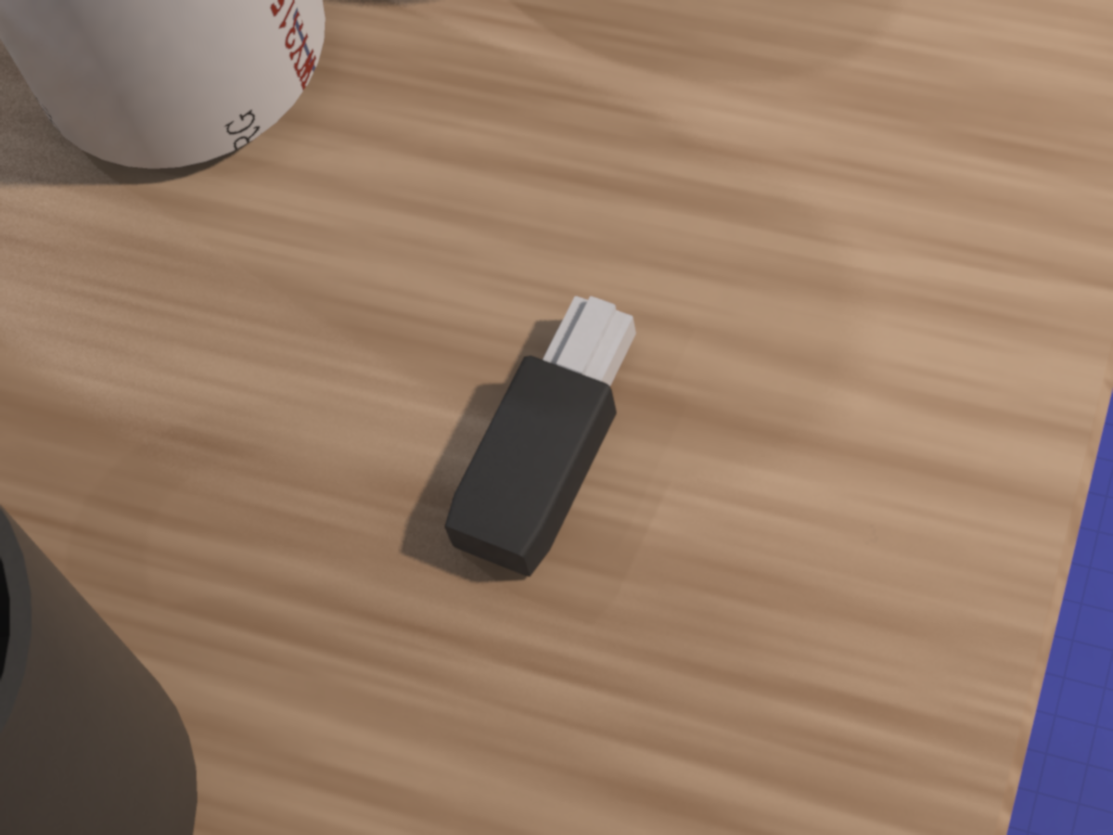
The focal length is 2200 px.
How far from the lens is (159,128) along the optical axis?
0.42 meters

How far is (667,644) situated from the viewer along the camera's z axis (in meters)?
0.38

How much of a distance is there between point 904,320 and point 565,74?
85 millimetres

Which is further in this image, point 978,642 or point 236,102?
point 236,102

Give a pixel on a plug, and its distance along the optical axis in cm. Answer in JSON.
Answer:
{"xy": [542, 442], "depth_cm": 38.7}

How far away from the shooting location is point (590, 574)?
38.8 centimetres

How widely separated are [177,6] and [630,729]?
14.9cm

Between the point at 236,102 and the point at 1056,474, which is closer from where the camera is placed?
the point at 1056,474

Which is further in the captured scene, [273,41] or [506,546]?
[273,41]

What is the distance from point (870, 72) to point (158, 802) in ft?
0.63

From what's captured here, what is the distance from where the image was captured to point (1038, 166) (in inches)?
16.24

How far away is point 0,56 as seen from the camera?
17.79 inches

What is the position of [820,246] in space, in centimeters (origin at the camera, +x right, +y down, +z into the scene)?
(4.9, -3.2, 41.1)

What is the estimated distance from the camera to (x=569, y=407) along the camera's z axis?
15.34 inches

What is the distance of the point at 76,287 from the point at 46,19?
0.198ft

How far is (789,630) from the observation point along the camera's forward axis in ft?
1.25

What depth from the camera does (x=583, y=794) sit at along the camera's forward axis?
0.37 m

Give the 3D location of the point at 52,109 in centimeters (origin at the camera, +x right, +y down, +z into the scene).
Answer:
(-9.7, -5.9, 42.3)
